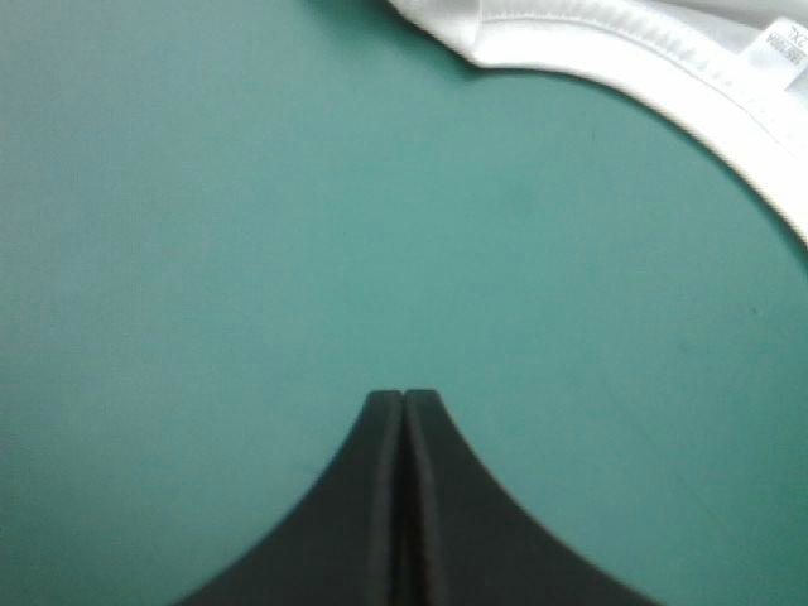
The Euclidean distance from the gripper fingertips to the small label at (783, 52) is 0.150 metres.
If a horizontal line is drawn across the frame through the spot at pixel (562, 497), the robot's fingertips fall above it.
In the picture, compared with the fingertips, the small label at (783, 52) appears higher.
